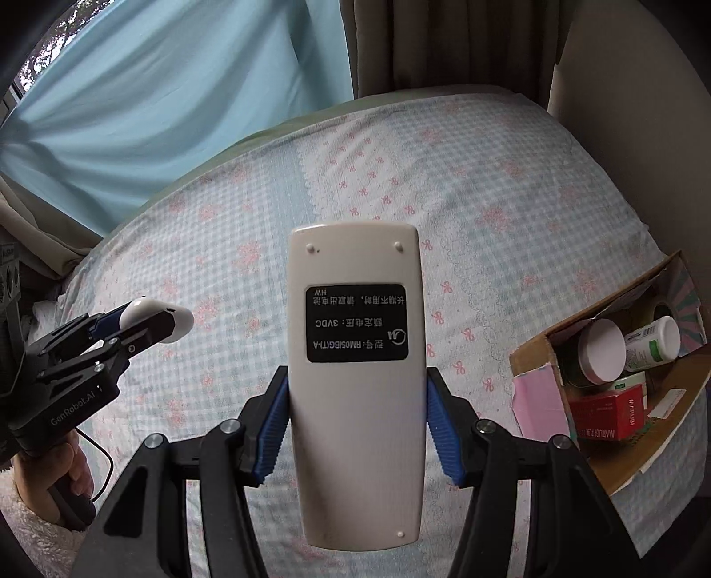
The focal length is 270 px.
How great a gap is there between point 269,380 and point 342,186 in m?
0.30

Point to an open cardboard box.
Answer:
(657, 444)

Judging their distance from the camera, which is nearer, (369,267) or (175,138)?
(369,267)

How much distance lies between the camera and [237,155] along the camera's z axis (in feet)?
1.54

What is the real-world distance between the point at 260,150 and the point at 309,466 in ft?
1.78

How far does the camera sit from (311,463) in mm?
95

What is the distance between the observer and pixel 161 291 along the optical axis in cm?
39.2

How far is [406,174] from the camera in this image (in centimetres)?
37.8

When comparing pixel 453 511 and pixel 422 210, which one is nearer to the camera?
pixel 453 511

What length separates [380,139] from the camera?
42.0 cm

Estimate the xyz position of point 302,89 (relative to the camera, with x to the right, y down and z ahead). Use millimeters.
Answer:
(-161, -639, 616)

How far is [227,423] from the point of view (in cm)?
7.5

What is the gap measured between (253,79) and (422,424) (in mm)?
863

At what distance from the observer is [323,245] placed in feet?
0.35

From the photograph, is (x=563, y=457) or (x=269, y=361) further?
(x=269, y=361)

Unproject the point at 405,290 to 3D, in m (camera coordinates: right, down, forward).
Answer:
(0.019, -0.005, 0.105)

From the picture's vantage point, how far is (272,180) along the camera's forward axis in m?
0.43

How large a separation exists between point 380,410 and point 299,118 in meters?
0.62

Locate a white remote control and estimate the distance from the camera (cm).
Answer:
[355,377], 9.9 cm

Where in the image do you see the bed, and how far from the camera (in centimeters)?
(445, 178), 36.4 centimeters
